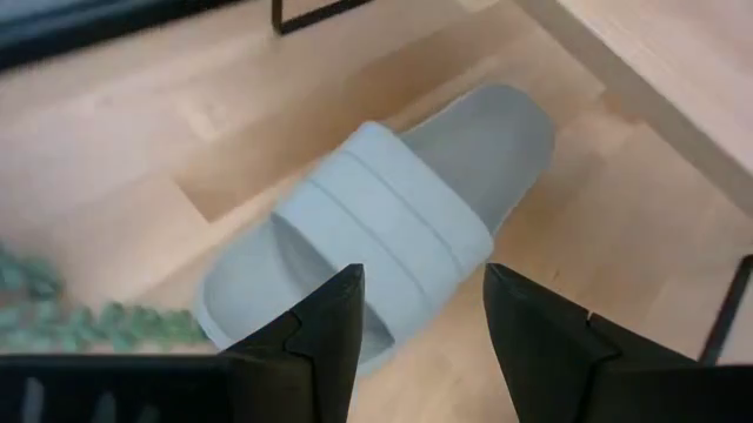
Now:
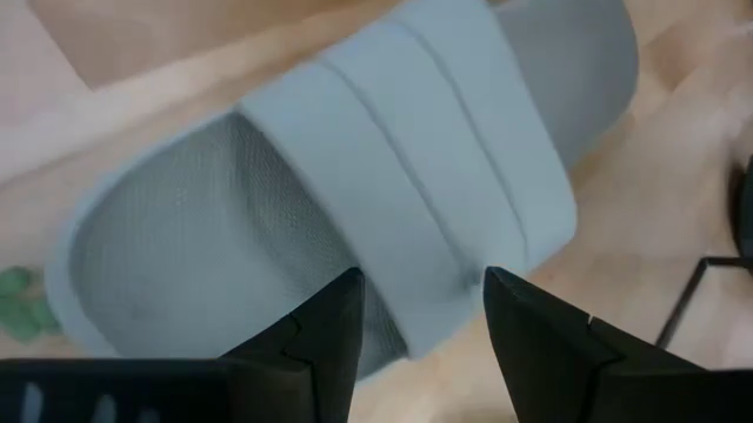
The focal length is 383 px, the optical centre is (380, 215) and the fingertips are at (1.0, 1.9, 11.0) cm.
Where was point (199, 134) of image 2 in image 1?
[259, 230]
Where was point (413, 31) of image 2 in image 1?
[353, 155]
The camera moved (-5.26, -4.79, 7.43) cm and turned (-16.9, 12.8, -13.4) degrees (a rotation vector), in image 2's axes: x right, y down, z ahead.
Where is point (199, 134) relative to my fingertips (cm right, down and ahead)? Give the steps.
Match in image 1: (259, 230)
Lens distortion: small
Without the rotation = (259, 230) rotated by (16.9, -12.8, 13.4) degrees = (162, 66)
Shift in y = 66 - 134 = -68 px
Pixels from centre = 66 - 215 = -149 px
Depth = (focal length * move down - pixels from centre * move ahead) / shift = (383 * (-4.79) - (-149) * 7.43) / (-68) = (-1834.57 - (-1107.07)) / (-68) = -727.5 / (-68) = 10.7 cm
Right of the camera = (x - centre x) * depth / focal length = (199 - 380) * 10.7 / 383 = -5.1 cm
Down from the camera = (y - centre y) * depth / focal length = (134 - 215) * 10.7 / 383 = -2.3 cm
From the fingertips = (right, down, depth) - fingertips = (-5.1, -2.3, 10.7) - (1.0, 1.9, 11.0) = (-6.1, -4.2, -0.3) cm
Between the fingers? no
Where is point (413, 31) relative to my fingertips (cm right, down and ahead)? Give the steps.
Match in image 1: (353, 155)
Lens distortion: small
Without the rotation = (353, 155) rotated by (16.9, -12.8, 13.4) degrees = (289, 9)
Shift in x = 289 - 413 = -124 px
Pixels from centre = 289 - 380 = -91 px
Depth = (focal length * move right - pixels from centre * move ahead) / shift = (383 * (-5.26) - (-91) * 7.43) / (-124) = (-2014.58 - (-676.13)) / (-124) = -1338.45 / (-124) = 10.8 cm
Right of the camera = (x - centre x) * depth / focal length = (413 - 380) * 10.8 / 383 = 0.9 cm
Down from the camera = (y - centre y) * depth / focal length = (31 - 215) * 10.8 / 383 = -5.2 cm
From the fingertips = (right, down, depth) - fingertips = (0.9, -5.2, 10.8) - (1.0, 1.9, 11.0) = (-0.1, -7.1, -0.2) cm
Between the fingers? no
